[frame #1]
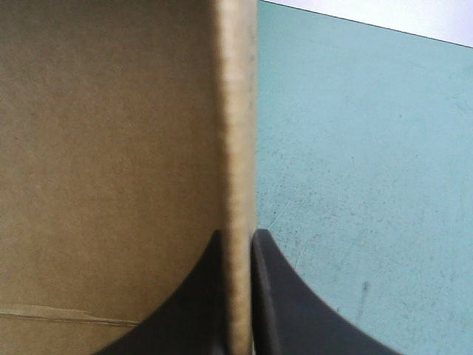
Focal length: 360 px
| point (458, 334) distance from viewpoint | 36.0 centimetres |
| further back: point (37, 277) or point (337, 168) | Point (337, 168) |
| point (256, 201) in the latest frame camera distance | 42.2 centimetres |
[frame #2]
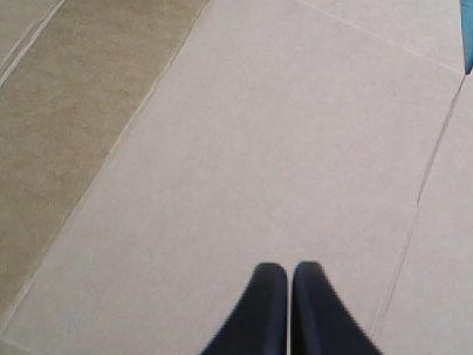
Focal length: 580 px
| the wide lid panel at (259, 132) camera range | 37.7 centimetres |
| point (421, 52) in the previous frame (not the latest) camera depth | 51.2 centimetres |
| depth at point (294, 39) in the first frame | 52.4 centimetres |
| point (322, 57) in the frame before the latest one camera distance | 51.0 centimetres |
